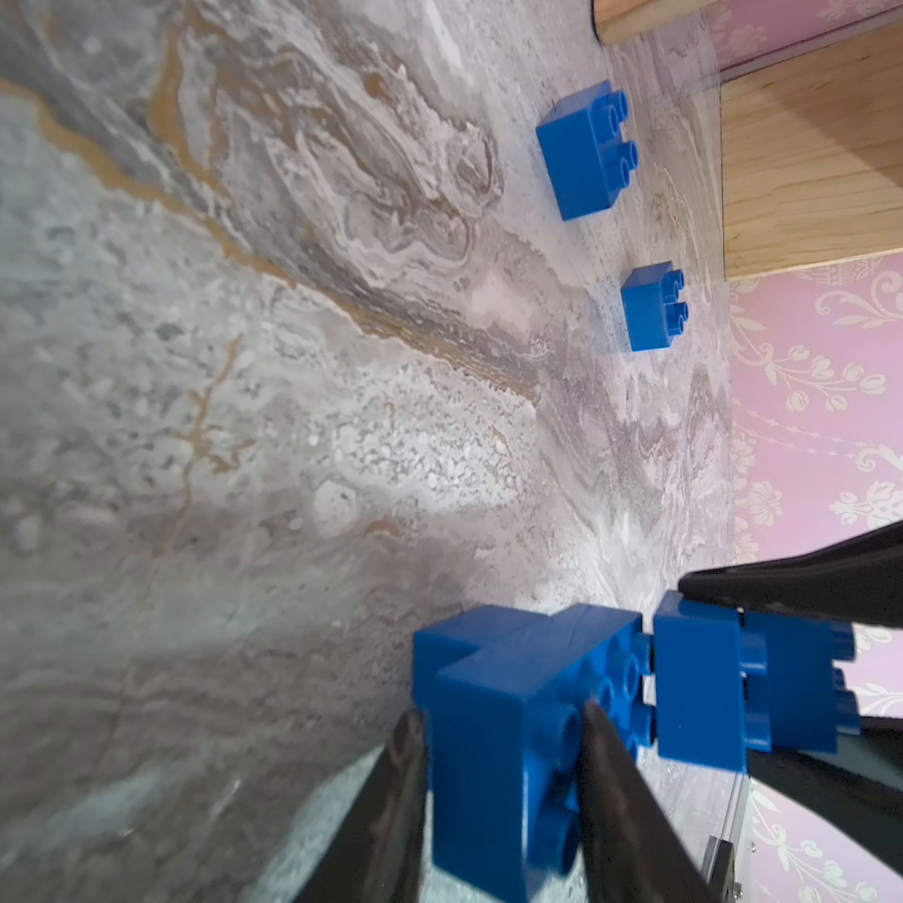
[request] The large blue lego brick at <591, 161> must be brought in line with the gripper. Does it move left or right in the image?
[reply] Left.
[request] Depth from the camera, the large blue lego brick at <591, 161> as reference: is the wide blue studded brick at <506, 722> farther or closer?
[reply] Closer.
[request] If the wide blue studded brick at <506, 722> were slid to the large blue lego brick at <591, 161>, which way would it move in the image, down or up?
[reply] Up.
